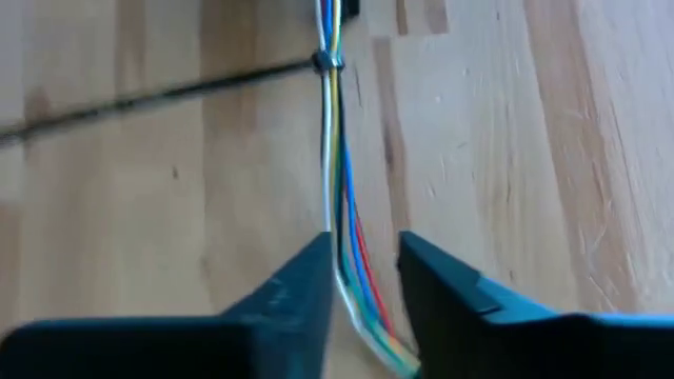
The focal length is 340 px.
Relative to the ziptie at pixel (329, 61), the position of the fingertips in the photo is lower.
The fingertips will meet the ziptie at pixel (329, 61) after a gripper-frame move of 14 millimetres to the left, 56 millimetres up and 94 millimetres forward.
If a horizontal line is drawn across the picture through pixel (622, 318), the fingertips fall above it.
